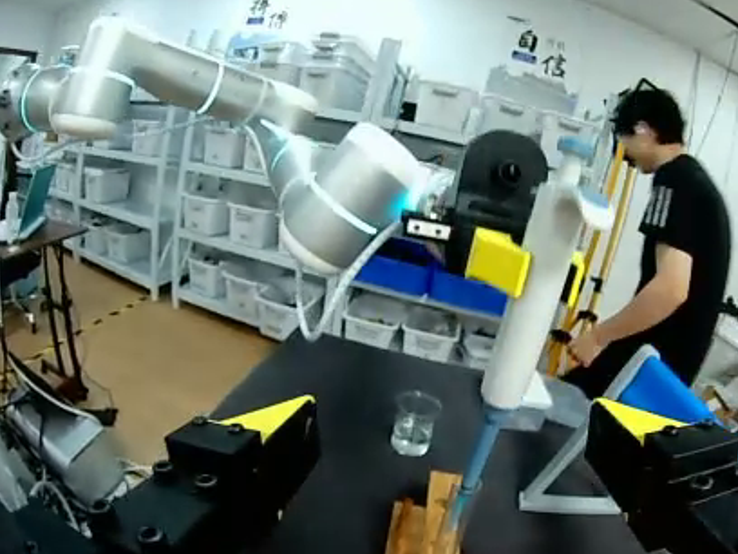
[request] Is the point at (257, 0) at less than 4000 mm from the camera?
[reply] Yes
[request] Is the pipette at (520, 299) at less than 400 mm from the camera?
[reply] Yes
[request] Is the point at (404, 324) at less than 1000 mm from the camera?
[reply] No
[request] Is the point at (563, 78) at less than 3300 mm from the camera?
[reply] Yes
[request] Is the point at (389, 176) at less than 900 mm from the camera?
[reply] Yes
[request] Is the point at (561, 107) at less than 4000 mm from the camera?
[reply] Yes
